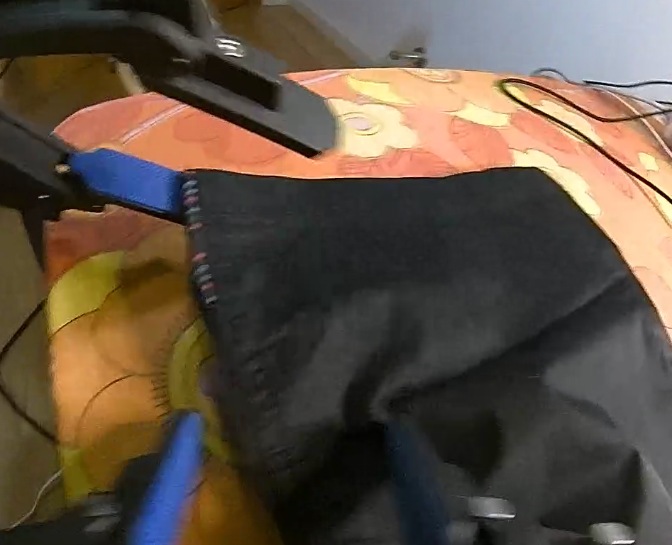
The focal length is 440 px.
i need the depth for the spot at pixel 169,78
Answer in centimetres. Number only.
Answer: 8.3
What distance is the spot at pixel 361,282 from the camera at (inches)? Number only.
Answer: 5.8
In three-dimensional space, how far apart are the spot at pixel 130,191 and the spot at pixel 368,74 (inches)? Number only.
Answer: 8.7
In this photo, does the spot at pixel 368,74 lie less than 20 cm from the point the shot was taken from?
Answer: No.
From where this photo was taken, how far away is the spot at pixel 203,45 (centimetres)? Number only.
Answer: 7.9
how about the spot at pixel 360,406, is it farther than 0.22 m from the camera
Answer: No.
